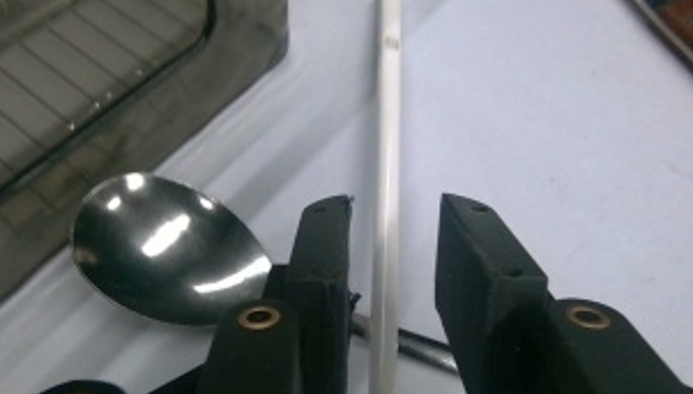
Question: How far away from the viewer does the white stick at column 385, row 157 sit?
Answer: ~15.1 cm

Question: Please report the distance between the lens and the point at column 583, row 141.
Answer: ~16.4 cm

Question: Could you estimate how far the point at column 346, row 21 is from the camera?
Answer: ~18.3 cm

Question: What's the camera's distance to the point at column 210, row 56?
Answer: ~13.6 cm

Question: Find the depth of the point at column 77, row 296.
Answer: ~12.9 cm

